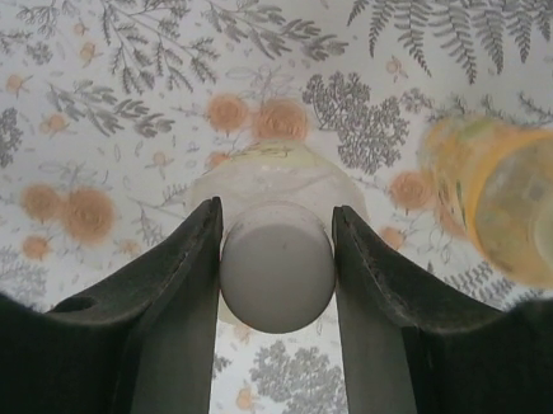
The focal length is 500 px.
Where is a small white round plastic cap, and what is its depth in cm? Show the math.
Location: (277, 269)
Edges: (277, 203), (277, 333)
Size in the image = 333 - 203 = 130 px
Real size ≈ 3.4 cm
Depth = focal length · real size / size in the image = 500 · 3.4 / 130 = 13.1 cm
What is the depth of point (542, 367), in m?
0.035
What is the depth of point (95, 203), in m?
0.400
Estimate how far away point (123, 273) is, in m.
0.090
